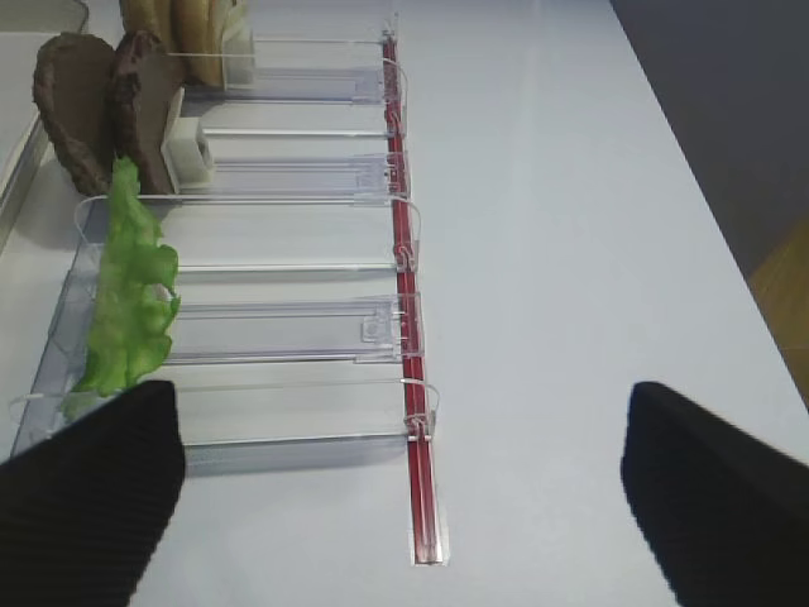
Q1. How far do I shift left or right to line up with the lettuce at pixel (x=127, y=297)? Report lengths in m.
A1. 0.11 m left

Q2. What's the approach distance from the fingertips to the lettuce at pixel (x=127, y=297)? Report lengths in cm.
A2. 13 cm

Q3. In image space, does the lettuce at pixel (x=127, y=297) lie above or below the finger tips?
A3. above

